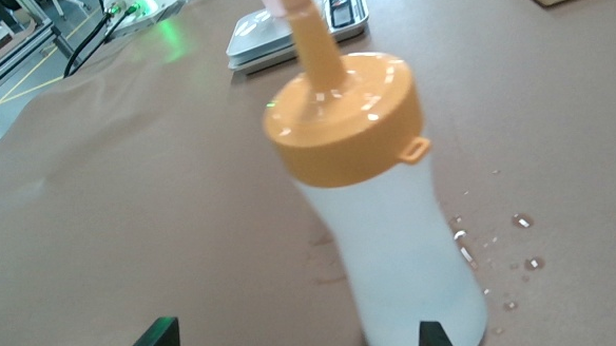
Q1. Suppose the picture is drawn on a screen starting at its bottom row. Which shows up first, the long tapered nozzle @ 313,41 or the translucent whitish squeeze bottle @ 344,125?
A1. the translucent whitish squeeze bottle

Q2. If y increases upward from the bottom of the image, is the y of the long tapered nozzle minus the y of the translucent whitish squeeze bottle @ 344,125 negative or positive?
A2. positive

